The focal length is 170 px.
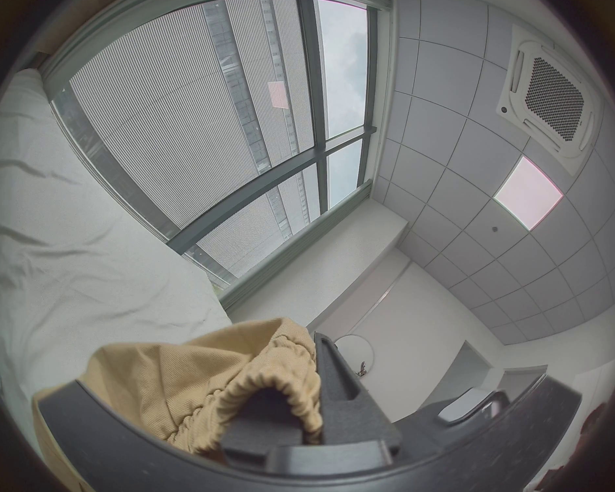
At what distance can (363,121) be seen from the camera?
5.977ft

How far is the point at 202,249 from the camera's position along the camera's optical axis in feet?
4.376

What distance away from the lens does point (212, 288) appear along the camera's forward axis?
1332 mm

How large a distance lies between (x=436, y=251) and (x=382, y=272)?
38.52 inches

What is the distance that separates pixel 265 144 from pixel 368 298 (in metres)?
2.599

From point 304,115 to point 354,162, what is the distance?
1.153 meters

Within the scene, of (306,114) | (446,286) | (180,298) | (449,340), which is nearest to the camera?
(180,298)

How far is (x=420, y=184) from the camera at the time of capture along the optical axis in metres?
1.900

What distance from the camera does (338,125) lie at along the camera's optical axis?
5.365 ft

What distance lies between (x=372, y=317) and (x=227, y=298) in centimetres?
216.5

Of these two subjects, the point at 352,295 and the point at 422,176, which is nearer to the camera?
the point at 422,176

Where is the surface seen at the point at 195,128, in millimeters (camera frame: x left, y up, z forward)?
(709, 749, 821)

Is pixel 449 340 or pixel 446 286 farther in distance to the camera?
pixel 446 286

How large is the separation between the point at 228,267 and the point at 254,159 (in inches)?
43.51

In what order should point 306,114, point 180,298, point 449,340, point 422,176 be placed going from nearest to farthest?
point 180,298
point 306,114
point 422,176
point 449,340

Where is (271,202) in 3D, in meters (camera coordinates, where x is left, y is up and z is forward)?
(0.353, 0.432, 1.612)

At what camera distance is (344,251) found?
7.572 feet

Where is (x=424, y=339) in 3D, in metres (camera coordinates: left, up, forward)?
(-1.910, -1.523, 2.203)

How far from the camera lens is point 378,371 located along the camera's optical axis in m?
2.075

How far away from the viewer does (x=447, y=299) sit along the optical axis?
8.093 feet

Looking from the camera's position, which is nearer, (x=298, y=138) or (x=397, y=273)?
(x=298, y=138)

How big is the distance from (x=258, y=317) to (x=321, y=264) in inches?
41.18

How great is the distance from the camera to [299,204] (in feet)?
6.385
